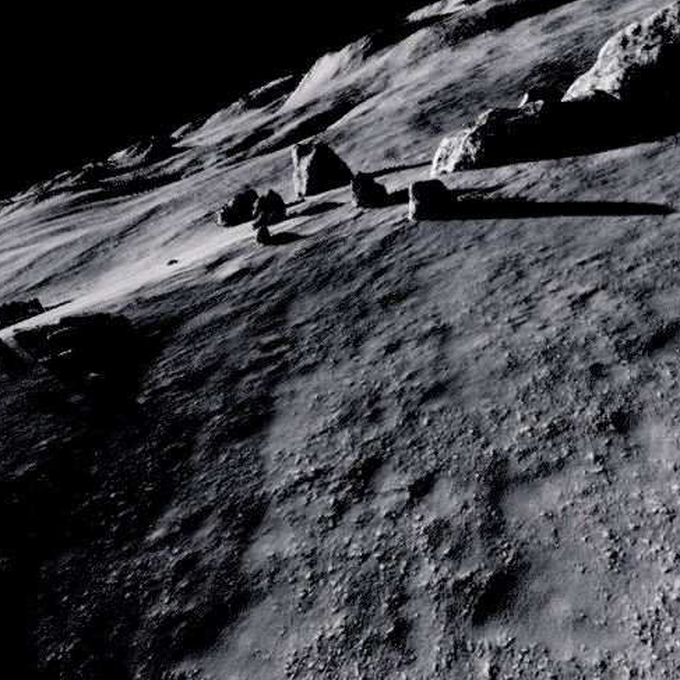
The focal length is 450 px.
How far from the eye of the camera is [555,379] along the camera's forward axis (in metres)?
8.48

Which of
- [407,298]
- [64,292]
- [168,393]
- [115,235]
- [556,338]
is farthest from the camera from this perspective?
[115,235]

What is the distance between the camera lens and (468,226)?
1527 cm

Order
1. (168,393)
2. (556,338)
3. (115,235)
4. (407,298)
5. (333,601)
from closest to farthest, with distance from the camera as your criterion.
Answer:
(333,601) → (556,338) → (168,393) → (407,298) → (115,235)

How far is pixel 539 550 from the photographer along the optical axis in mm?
5944

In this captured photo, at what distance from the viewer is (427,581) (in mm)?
5963

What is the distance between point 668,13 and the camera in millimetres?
26313

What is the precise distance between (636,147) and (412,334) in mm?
13478

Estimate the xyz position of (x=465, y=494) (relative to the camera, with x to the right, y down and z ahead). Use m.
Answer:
(1.95, 2.43, 6.93)

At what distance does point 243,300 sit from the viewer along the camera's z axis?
50.1 feet

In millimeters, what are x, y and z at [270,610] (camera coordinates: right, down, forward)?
(-1010, 3917, 6157)

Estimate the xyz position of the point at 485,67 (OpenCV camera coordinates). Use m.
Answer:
(25.15, -47.29, 83.03)

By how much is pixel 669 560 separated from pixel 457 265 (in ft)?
29.8

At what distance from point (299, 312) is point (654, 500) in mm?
9671

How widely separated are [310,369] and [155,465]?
4115mm

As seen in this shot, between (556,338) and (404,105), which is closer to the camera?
(556,338)

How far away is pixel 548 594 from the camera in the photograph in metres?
5.47

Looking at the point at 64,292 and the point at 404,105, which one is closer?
the point at 64,292

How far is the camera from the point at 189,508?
8007mm

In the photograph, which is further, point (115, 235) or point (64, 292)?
point (115, 235)

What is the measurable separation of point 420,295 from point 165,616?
9383 mm

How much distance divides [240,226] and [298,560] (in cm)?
3768

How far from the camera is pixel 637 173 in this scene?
15135 millimetres
